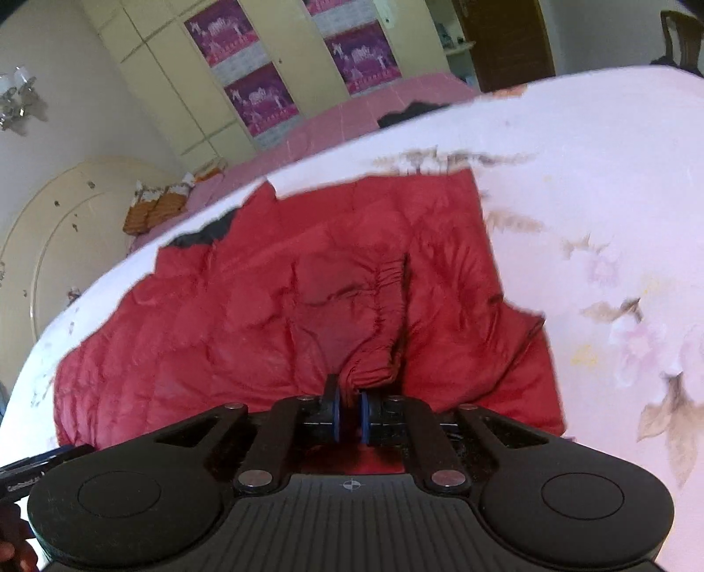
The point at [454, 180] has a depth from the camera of 24.9 cm.
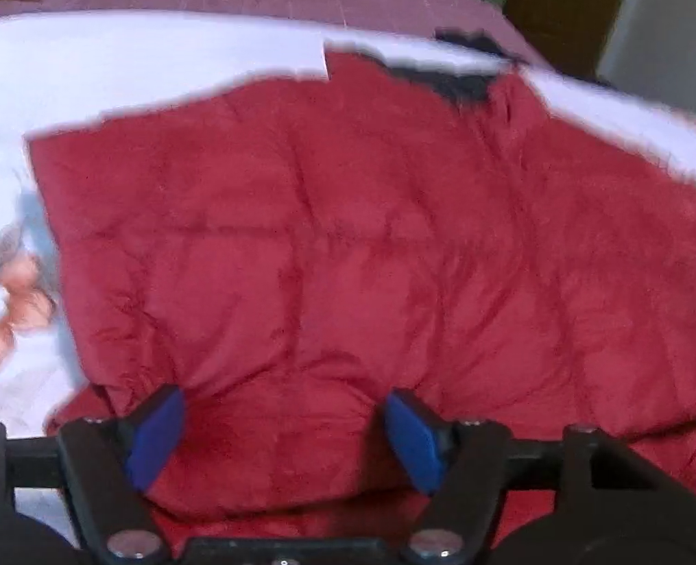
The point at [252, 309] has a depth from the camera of 18.0 cm.
